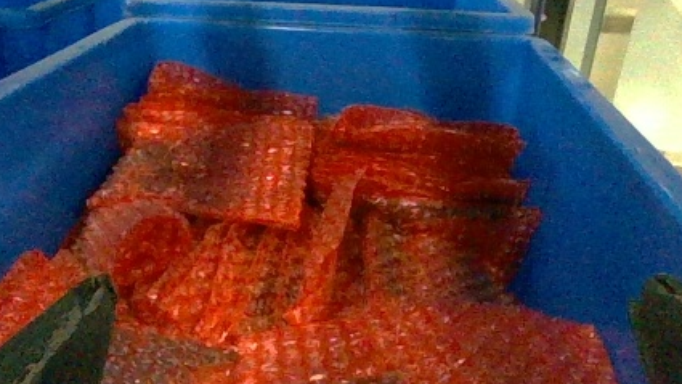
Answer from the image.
<question>what sideways move puts the gripper in line with the red bags located at (316, 281)? Measure in inches. Count right as positive.</question>
<answer>-0.3</answer>
